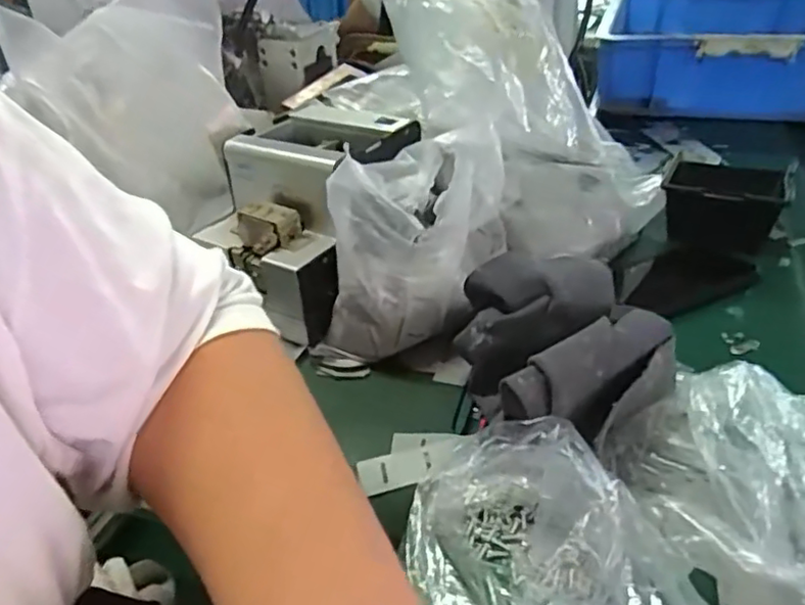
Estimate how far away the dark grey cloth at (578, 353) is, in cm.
44.1
